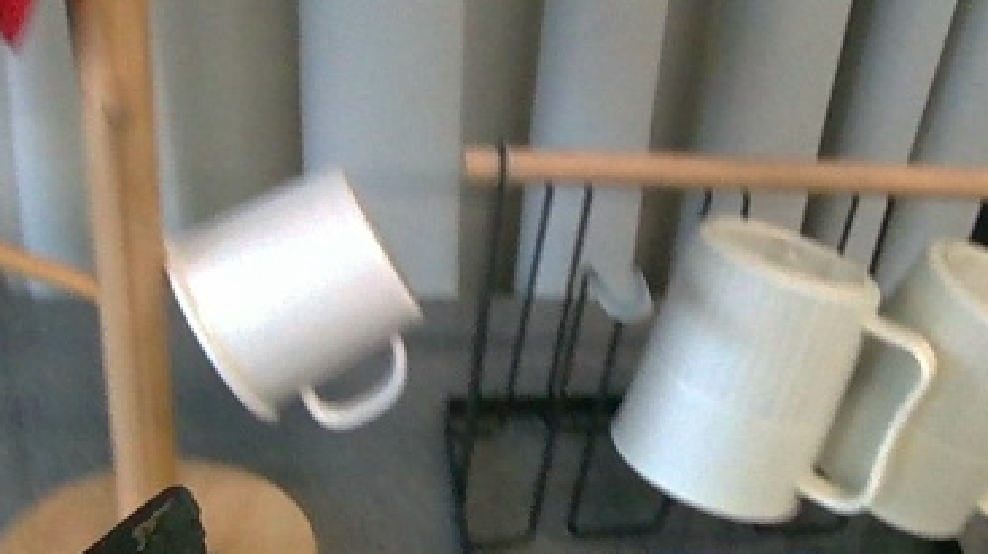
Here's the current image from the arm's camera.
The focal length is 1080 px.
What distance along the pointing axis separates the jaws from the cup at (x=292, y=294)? Around 9.2 in to go.
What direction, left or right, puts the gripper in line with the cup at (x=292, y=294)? Easy: left.
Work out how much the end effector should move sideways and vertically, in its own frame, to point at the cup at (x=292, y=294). Move 3.7 in to the left and 4.6 in down.
